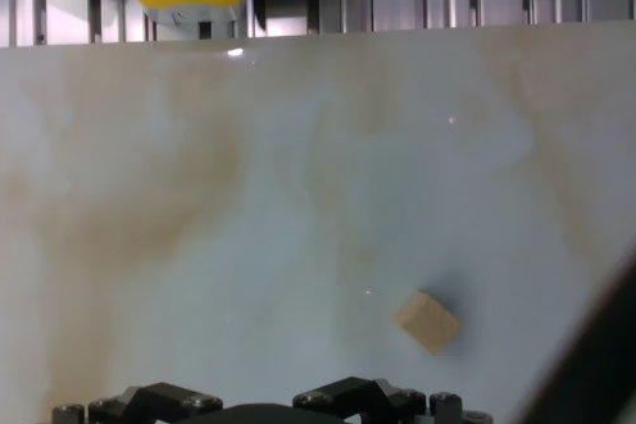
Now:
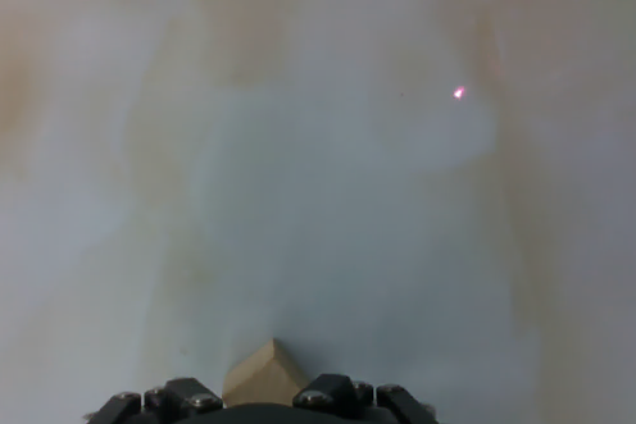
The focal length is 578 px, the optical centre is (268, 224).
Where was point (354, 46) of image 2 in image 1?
[437, 102]
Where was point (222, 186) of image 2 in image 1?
[370, 201]
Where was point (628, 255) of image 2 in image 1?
[630, 202]
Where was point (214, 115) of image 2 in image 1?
[358, 158]
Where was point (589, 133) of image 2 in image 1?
[590, 131]
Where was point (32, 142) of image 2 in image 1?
[248, 193]
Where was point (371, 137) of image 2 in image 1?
[457, 155]
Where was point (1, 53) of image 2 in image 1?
[223, 142]
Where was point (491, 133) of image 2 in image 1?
[531, 141]
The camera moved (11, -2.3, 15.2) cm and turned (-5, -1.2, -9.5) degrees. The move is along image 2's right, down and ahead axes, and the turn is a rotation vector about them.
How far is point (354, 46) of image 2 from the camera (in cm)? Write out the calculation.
Match in image 1: (437, 102)
Lens distortion: small
Without the rotation = (437, 102) rotated by (5, 1.2, 9.5) degrees = (476, 79)
Disparity in x = 476 − 354 = 122 px
Pixels from centre = 476 − 268 = 208 px
Depth = (focal length × move right − pixels from centre × move ahead) / disparity = (578 × 11 − 208 × 15.2) / 122 = (6358 − 3161.6) / 122 = 3196.4 / 122 = 26.2 cm
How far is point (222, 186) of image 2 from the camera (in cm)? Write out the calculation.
Match in image 1: (370, 201)
Lens distortion: small
Without the rotation = (370, 201) rotated by (5, 1.2, 9.5) degrees = (390, 169)
Disparity in x = 390 − 222 = 168 px
Pixels from centre = 390 − 268 = 122 px
Depth = (focal length × move right − pixels from centre × move ahead) / disparity = (578 × 11 − 122 × 15.2) / 168 = (6358 − 1854.4) / 168 = 4503.6 / 168 = 26.8 cm
